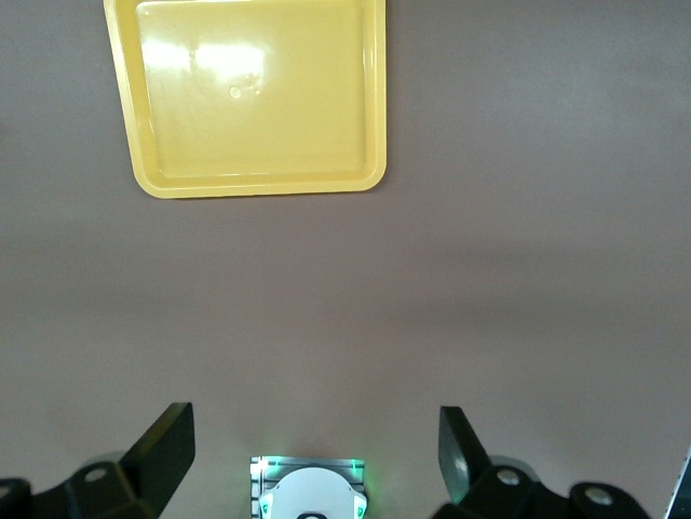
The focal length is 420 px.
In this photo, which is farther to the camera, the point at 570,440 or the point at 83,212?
the point at 570,440

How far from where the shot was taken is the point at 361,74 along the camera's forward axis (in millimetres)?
546

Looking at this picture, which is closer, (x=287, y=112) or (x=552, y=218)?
(x=287, y=112)

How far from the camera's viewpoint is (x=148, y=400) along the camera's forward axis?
2.239 ft

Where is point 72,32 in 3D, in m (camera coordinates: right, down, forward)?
(-0.348, -0.288, 0.524)

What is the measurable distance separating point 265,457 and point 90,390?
309 mm

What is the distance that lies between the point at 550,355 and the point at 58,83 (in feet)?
2.677

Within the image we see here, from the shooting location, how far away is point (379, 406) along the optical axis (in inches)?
27.43

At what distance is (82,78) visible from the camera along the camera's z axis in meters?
0.539

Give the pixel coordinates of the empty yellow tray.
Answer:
[254,97]

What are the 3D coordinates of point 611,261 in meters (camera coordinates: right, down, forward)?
(0.401, 0.000, 0.631)

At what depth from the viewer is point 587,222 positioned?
0.613 meters

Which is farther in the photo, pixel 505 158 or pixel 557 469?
pixel 557 469

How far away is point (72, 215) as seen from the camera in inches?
23.28

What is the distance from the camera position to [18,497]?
3.85 inches

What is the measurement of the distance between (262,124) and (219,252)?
19.3cm

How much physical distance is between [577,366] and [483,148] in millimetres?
395

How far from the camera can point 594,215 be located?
610 millimetres
